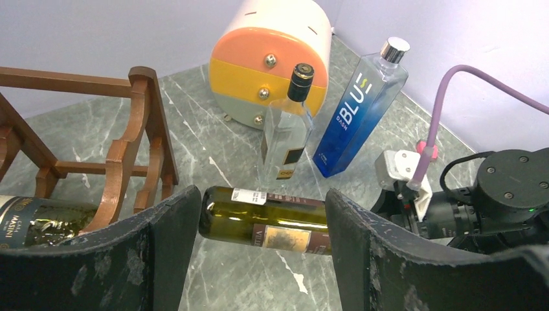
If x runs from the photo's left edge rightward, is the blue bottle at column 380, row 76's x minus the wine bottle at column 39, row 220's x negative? no
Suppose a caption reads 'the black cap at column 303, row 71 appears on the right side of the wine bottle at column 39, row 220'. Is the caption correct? yes
